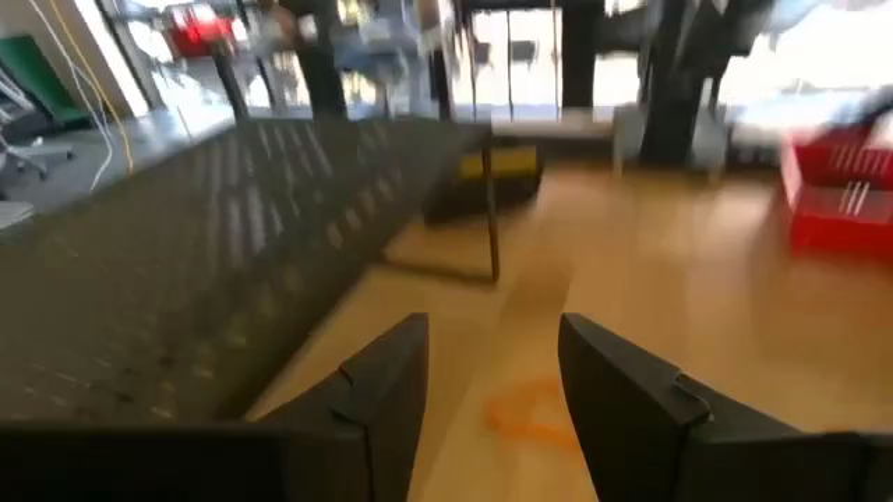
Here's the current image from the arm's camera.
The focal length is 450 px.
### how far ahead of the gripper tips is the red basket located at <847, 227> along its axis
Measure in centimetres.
25.4 cm more.

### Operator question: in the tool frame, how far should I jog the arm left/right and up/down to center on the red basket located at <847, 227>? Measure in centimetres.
It's 31.1 cm to the right and 4.8 cm down.

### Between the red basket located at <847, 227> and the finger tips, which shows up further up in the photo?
In the photo, the red basket located at <847, 227> appears further up.

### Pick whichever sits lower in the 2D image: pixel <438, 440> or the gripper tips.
In the 2D image, pixel <438, 440> appears lower than the gripper tips.

